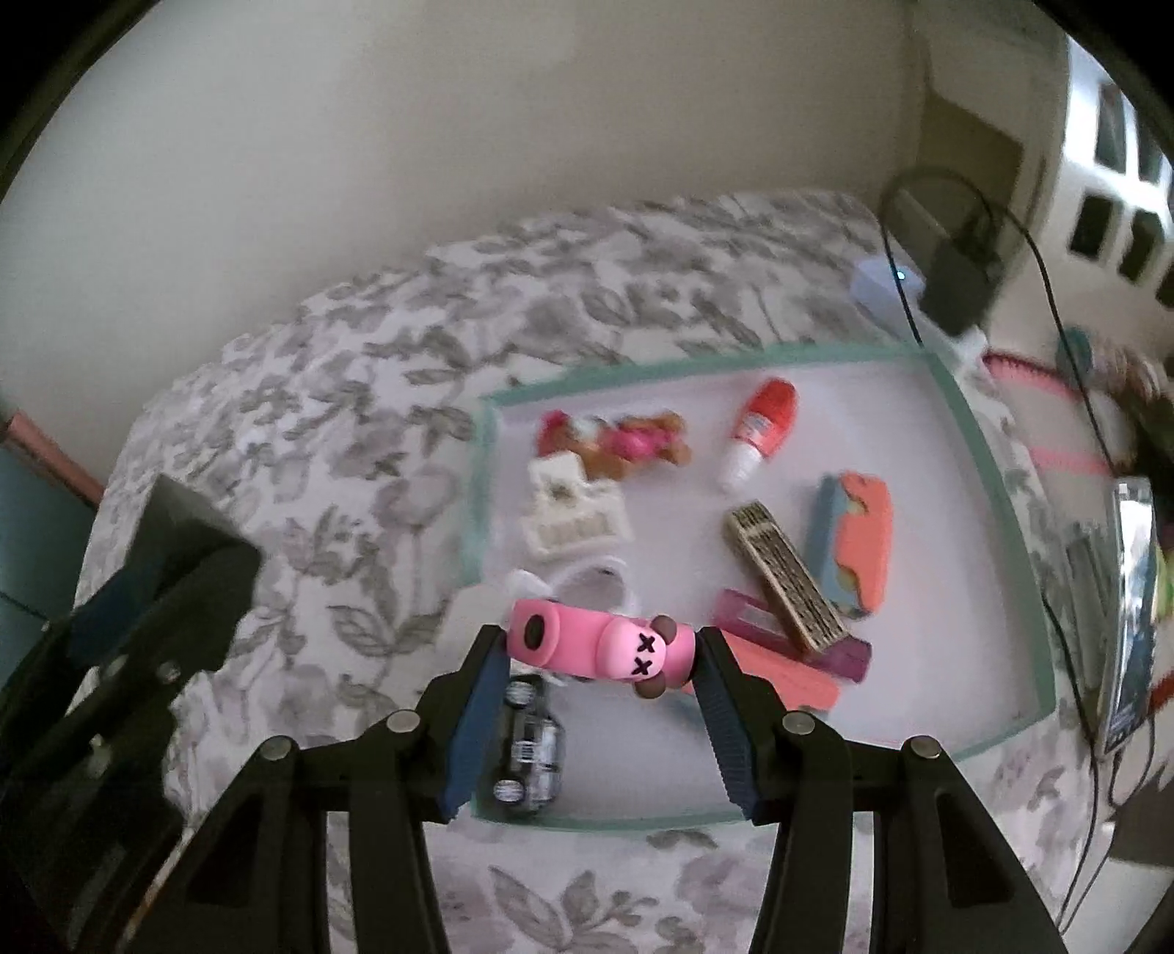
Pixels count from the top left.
To pick up the red glue bottle located at (764,425), how wide is it across? I need it in inches. Round it.
Answer: I'd say 1 inch.
Quick one: depth of the red glue bottle located at (764,425)? I need it in inches. Round it.
Answer: Roughly 9 inches from the viewpoint.
